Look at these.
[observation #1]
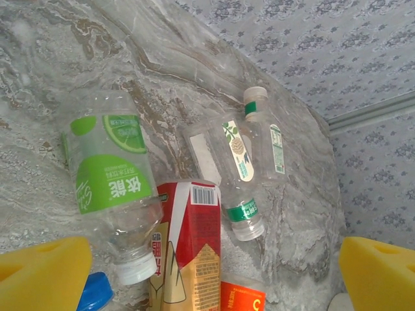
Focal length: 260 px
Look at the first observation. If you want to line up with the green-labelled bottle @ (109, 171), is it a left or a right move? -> Left
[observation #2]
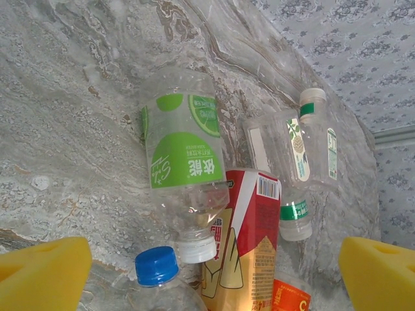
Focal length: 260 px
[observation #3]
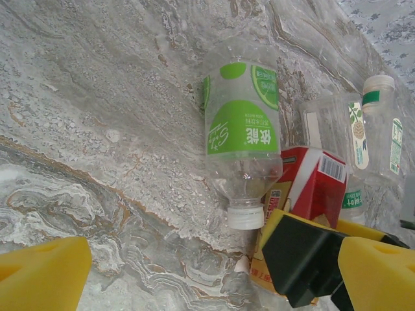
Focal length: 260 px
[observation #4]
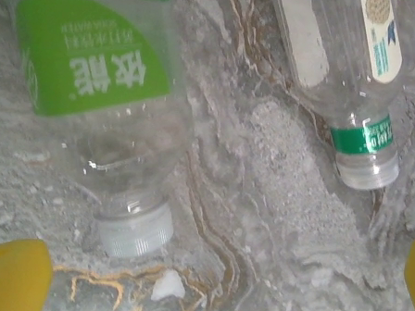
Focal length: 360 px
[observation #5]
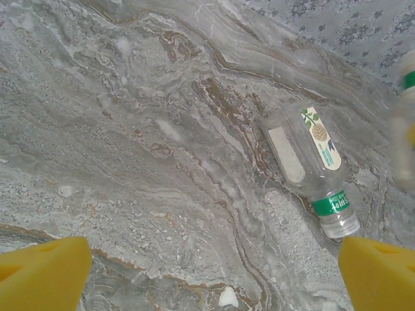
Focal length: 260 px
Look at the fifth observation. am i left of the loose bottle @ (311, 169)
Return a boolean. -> True
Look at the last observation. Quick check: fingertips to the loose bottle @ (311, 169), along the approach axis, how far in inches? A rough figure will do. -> 7 inches
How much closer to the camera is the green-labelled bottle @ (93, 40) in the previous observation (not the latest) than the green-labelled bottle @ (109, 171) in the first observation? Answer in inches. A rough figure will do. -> 3 inches
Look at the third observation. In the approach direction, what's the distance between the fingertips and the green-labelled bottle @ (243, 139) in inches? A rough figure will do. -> 5 inches
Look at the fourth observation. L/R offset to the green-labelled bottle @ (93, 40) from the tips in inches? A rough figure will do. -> Left by 2 inches
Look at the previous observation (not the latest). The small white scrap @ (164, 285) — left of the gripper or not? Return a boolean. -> True
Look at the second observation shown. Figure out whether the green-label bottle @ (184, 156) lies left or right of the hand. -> Left
